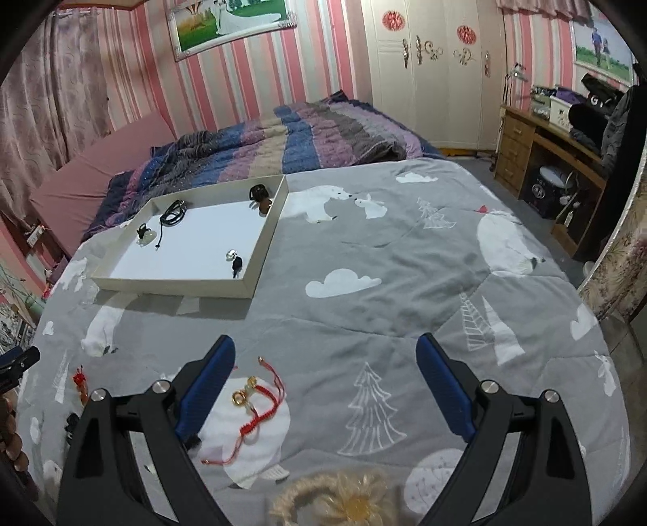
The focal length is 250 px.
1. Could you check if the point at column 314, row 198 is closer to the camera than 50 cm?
Yes
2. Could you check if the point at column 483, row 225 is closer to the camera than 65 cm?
Yes
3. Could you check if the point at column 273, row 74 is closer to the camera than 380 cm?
Yes
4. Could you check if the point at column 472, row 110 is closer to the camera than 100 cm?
No
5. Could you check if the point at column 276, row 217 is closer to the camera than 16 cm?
No
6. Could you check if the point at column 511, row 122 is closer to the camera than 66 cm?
No
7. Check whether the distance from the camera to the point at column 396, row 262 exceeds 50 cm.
No
